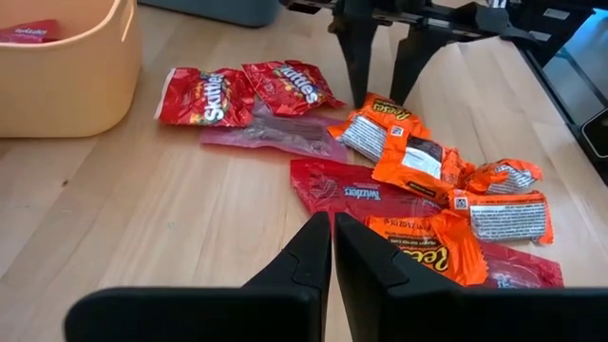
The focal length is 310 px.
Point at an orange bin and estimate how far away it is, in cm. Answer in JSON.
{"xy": [68, 77], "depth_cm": 17.0}
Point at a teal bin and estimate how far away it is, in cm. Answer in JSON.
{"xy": [252, 13], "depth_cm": 32.5}
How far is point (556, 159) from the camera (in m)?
0.285
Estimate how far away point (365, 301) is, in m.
0.071
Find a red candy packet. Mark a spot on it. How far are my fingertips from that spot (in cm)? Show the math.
Where the fingertips would meet: pixel (335, 228), depth ~ 11.0 cm
Red candy packet: pixel (207, 98), depth ~ 24.2 cm
Forward = object depth - fingertip depth = 24.2 - 11.0 = 13.2 cm
Right of the fingertips ~ -8.8 cm
Down from the fingertips ~ -7.9 cm
Total distance = sqrt(forward**2 + right**2 + down**2) = sqrt(13.2**2 + (-8.8)**2 + (-7.9)**2) = 17.7 cm
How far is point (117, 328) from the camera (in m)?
0.035
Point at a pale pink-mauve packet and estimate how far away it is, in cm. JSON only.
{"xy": [298, 136], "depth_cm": 24.4}
